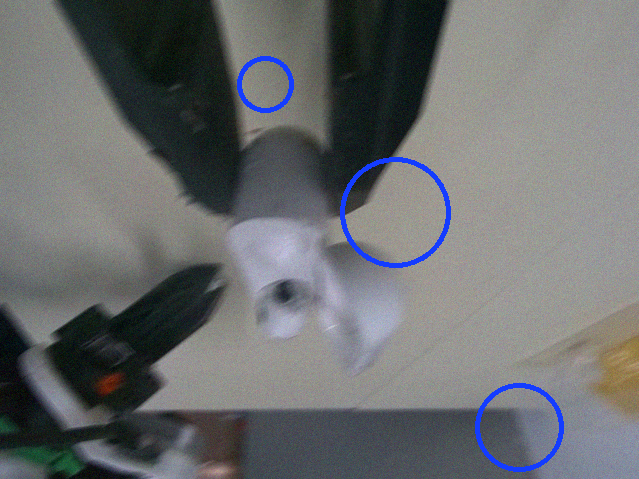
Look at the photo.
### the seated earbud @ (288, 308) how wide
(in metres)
I'd estimate 0.012m.

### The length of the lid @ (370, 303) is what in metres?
close to 0.029m

